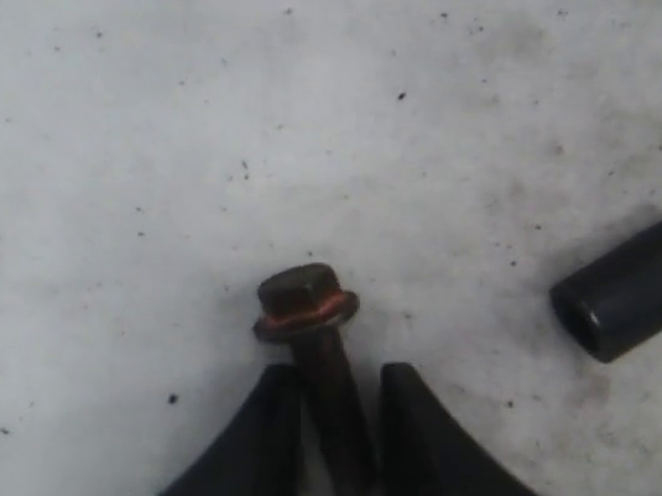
How far does the camera sit from the spot at pixel <437, 15> in mm?
Answer:
About 119 mm
Distance of the spot at pixel <141, 323> from the lens in mm?
Answer:
About 119 mm
Is the spot at pixel <442, 382> more than 300 mm from where the picture was taken?
Answer:
No
